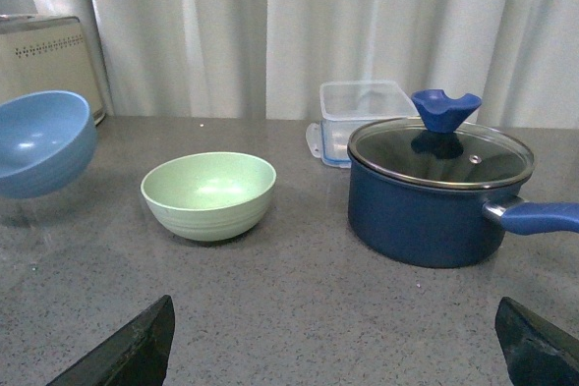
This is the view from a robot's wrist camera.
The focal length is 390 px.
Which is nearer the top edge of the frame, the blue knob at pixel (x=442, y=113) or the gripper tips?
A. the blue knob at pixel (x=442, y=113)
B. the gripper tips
A. the blue knob at pixel (x=442, y=113)
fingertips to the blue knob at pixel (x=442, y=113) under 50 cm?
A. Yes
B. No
A. Yes
